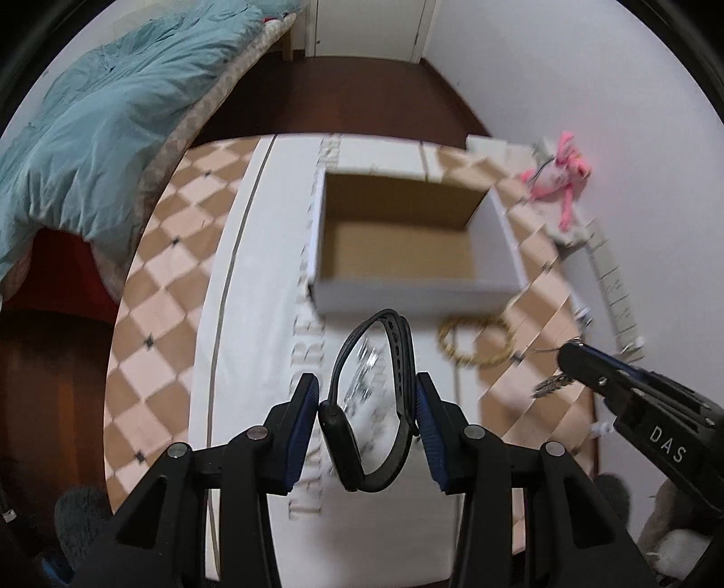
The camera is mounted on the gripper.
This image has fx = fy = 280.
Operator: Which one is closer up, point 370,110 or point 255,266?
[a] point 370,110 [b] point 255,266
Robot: [b]
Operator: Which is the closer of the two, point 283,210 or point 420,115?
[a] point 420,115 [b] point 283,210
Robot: [b]
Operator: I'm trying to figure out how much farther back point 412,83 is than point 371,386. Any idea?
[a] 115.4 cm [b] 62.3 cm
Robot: [a]
